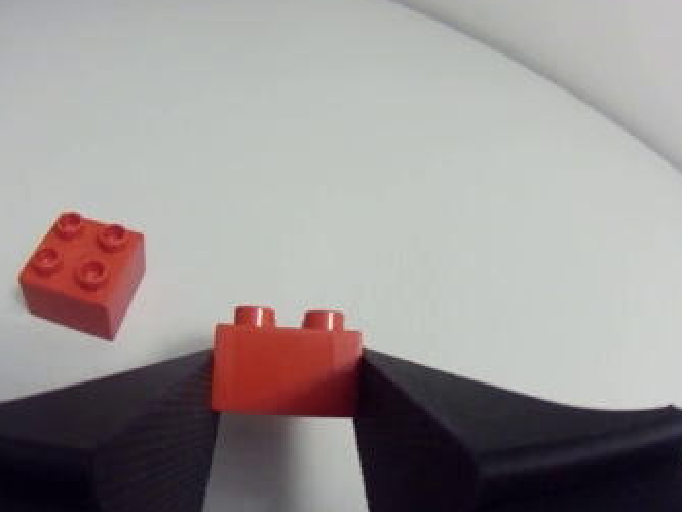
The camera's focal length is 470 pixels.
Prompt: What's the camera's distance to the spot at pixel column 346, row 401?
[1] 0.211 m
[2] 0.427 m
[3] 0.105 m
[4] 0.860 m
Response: 3

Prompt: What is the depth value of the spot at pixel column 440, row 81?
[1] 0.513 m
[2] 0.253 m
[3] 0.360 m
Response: 3

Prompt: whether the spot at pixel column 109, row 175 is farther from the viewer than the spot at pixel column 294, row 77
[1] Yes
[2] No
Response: 2

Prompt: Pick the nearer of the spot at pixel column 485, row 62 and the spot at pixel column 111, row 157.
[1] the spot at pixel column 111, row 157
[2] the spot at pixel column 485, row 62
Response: 1

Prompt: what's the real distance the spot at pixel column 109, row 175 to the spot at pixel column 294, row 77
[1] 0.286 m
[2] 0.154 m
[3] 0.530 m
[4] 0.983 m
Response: 2

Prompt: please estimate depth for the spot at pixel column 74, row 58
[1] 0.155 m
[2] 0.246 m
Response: 2

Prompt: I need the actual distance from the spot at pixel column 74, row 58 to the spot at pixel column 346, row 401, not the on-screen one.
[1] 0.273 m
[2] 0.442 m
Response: 1

